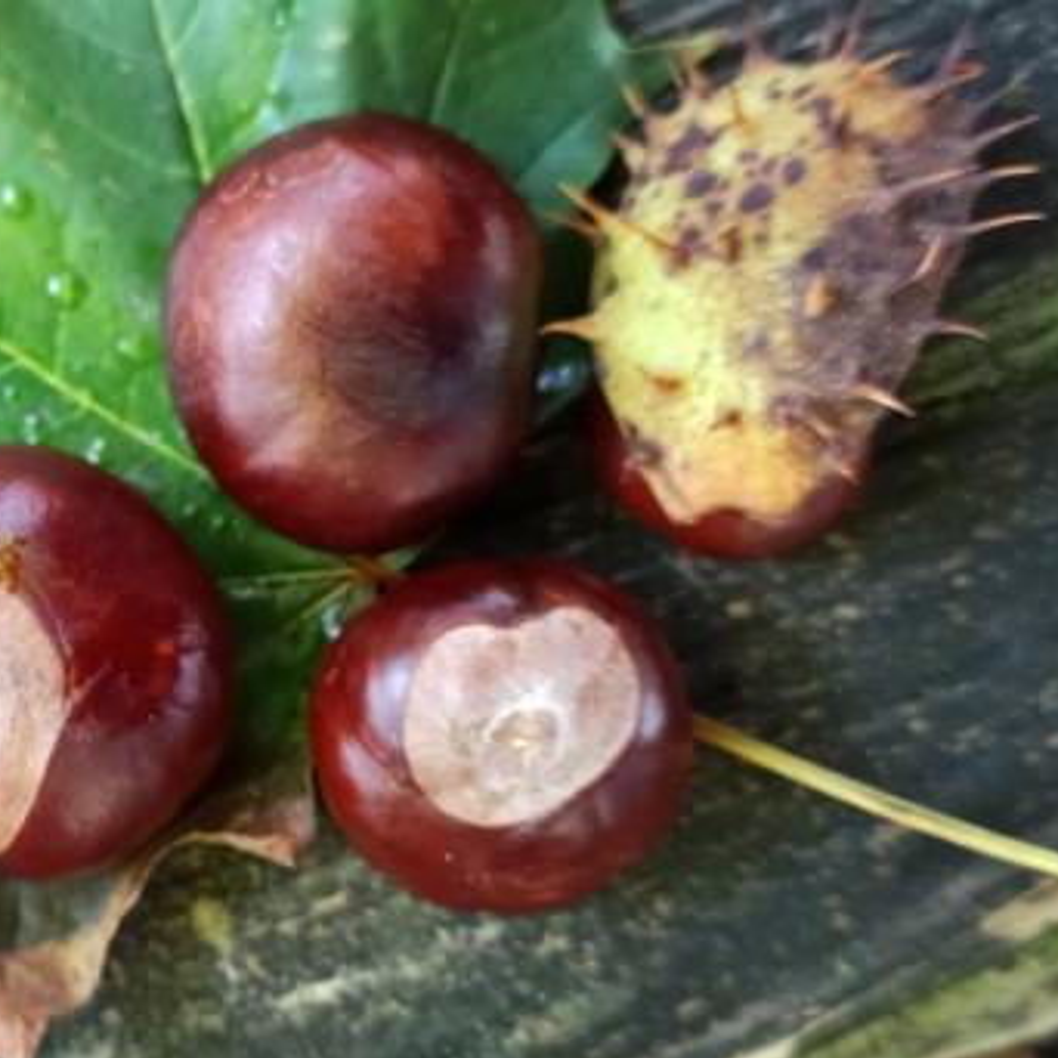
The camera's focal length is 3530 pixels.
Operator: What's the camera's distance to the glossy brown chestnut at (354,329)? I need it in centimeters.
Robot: Roughly 25.9 centimeters.
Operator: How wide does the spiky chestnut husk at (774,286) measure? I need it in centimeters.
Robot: Roughly 2.9 centimeters.
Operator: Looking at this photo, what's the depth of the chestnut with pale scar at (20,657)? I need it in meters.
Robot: Roughly 0.261 meters.
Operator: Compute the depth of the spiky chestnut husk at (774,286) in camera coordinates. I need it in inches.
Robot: Roughly 9.9 inches.
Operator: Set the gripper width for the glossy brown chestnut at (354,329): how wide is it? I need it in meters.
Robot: Roughly 0.027 meters.
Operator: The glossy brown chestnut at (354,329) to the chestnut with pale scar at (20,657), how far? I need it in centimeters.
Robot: Roughly 3.4 centimeters.
